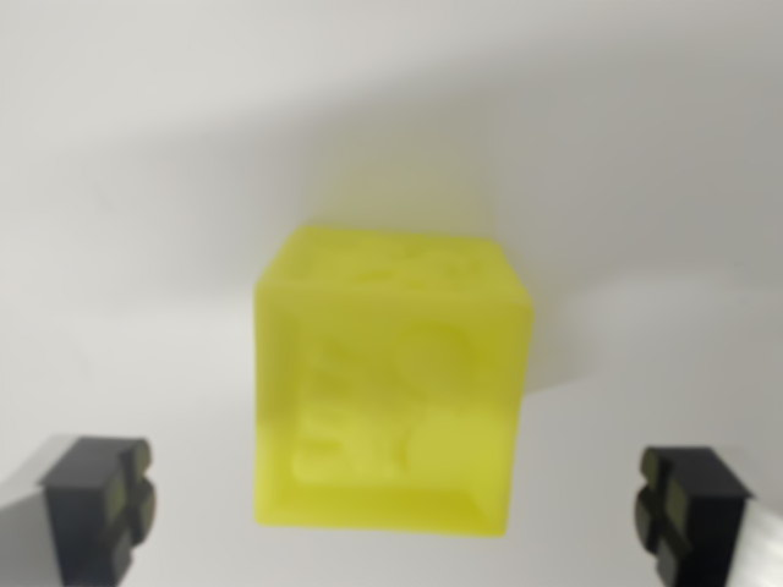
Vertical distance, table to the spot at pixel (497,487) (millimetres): 50
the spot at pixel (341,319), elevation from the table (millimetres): 49
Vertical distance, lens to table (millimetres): 163
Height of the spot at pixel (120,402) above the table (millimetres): 0
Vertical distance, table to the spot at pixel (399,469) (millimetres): 49
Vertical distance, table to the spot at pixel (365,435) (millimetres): 48
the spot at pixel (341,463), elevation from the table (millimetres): 49
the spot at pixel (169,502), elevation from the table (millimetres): 0
